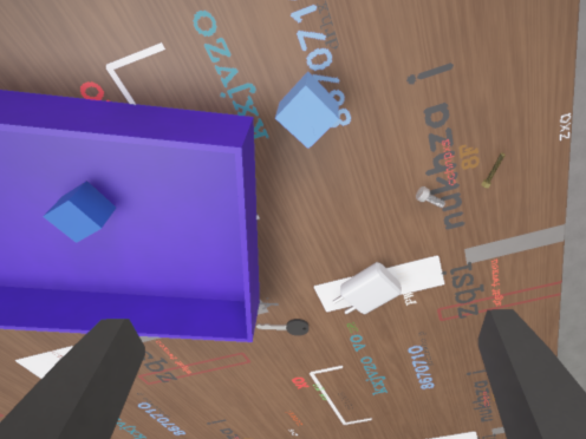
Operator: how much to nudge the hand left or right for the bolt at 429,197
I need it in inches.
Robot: right 3.1
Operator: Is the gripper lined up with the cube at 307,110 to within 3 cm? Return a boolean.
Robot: true
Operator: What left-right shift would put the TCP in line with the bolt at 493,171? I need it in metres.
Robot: right 0.125
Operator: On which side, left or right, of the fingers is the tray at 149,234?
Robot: left
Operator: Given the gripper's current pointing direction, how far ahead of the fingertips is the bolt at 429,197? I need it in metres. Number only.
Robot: 0.203
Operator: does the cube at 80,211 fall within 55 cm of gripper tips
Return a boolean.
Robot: true
